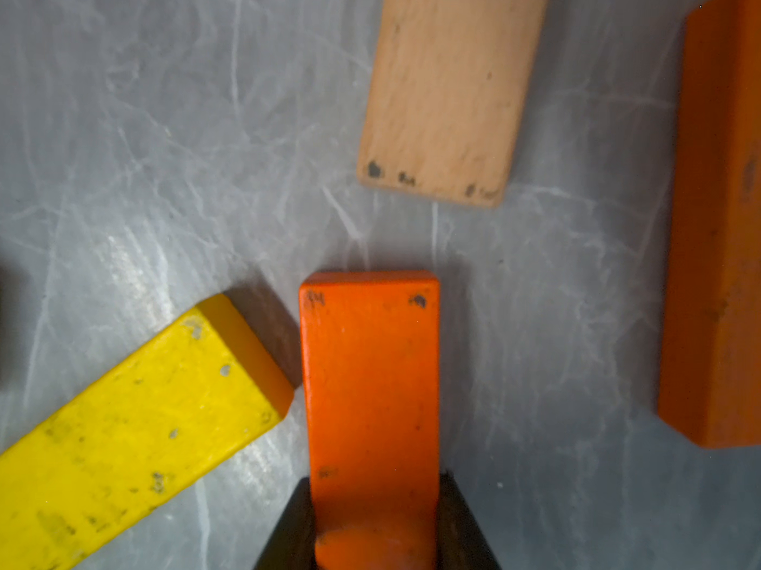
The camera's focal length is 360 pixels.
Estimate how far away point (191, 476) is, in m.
0.081
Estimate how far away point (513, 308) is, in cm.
9.0
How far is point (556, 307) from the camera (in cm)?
9.0
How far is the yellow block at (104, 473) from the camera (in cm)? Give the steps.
Physical size ≈ 2.9 cm
Opposite edges: (57, 411), (140, 520)
Size in the image = √((140 - 57)² + (520 - 411)²) = 137 px
Depth = focal length × physical size / size in the image = 360 × 2.9 / 137 = 7.6 cm
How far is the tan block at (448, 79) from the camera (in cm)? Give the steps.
Physical size ≈ 2.9 cm
Opposite edges: (373, 67), (526, 92)
Size in the image = √((526 - 373)² + (92 - 67)²) = 155 px
Depth = focal length × physical size / size in the image = 360 × 2.9 / 155 = 6.7 cm
